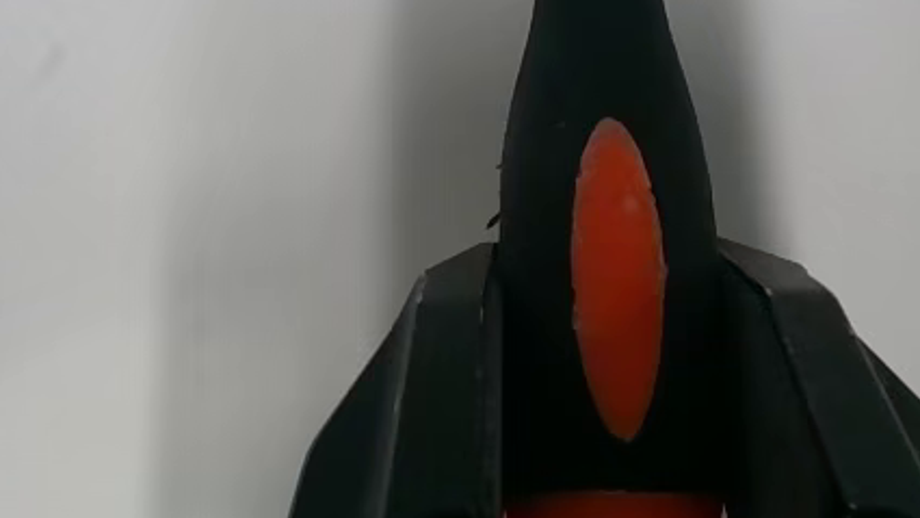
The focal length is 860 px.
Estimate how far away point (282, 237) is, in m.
0.104
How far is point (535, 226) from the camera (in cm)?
8.1
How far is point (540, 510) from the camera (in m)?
0.078
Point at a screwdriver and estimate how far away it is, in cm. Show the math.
Position in the image: (609, 226)
Opposite edges: (506, 153), (703, 150)
Size in the image = sqrt((703 - 506)^2 + (153 - 150)^2) = 197 px
True size: about 1.9 cm
Distance from the camera = focal length * true size / size in the image = 860 * 1.9 / 197 = 8.3 cm
